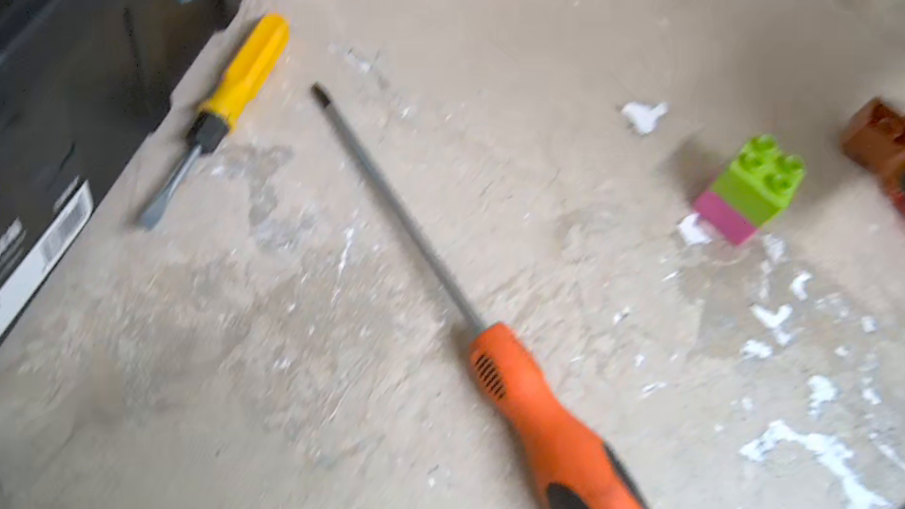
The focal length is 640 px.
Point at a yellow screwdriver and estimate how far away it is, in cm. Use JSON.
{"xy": [258, 54], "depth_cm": 31.5}
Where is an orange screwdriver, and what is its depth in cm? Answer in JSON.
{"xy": [587, 494], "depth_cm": 22.9}
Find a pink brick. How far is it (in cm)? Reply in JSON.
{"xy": [727, 221], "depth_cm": 33.8}
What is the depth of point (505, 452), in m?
0.261
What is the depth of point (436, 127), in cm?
33.7
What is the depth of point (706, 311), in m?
0.319
